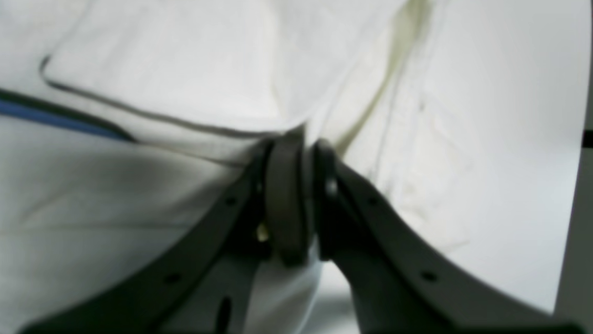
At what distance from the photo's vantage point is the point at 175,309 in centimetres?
5.1

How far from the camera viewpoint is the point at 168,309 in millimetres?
51

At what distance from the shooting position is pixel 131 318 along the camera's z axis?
4.8cm

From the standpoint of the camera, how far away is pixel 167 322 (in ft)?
0.162

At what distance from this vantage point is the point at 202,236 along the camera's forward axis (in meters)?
0.070

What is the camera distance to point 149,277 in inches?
2.27
